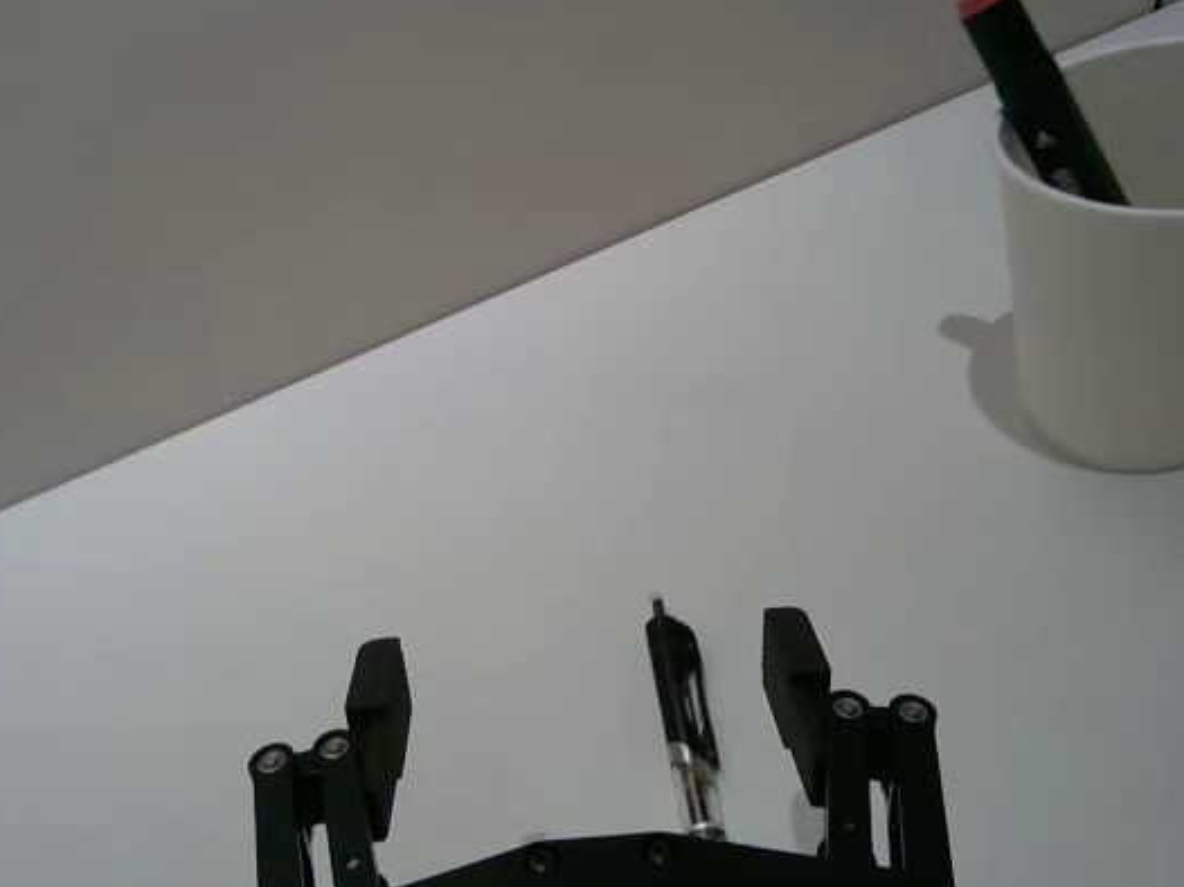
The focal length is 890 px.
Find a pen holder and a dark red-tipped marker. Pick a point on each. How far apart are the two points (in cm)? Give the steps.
Pen holder: at (1142, 296), depth ≈ 22.8 cm
Dark red-tipped marker: at (1036, 102), depth ≈ 24.5 cm
Difference in the image plane ≈ 5.8 cm
Depth difference = 24.5 − 22.8 = 1.7 cm
Straight-line distance = √(difference in the image plane² + depth difference²) = √(5.8² + 1.7²) = 6.0 cm
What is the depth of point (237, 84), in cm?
36.3
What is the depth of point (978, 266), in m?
0.373
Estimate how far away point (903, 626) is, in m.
0.267
